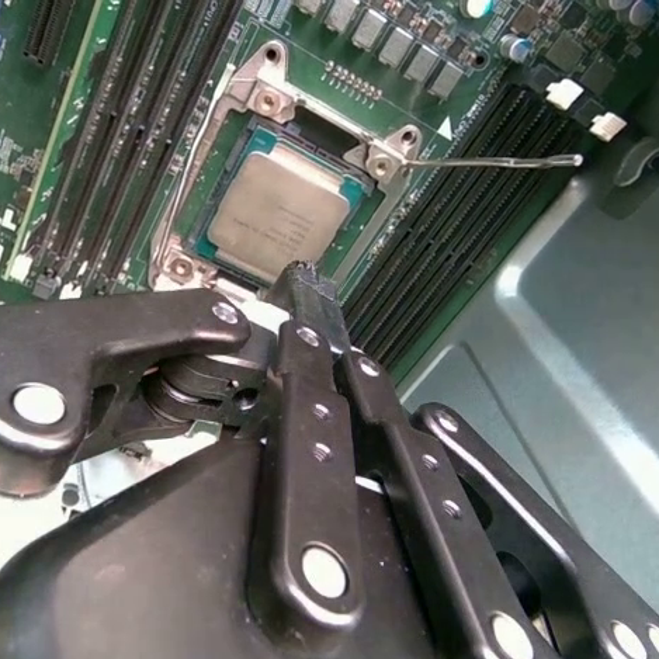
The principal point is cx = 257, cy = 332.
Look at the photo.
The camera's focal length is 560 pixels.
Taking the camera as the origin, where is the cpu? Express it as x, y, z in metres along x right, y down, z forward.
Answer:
(0.008, -0.043, 0.204)
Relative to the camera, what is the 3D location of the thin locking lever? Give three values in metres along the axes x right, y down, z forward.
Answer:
(0.087, -0.061, 0.201)
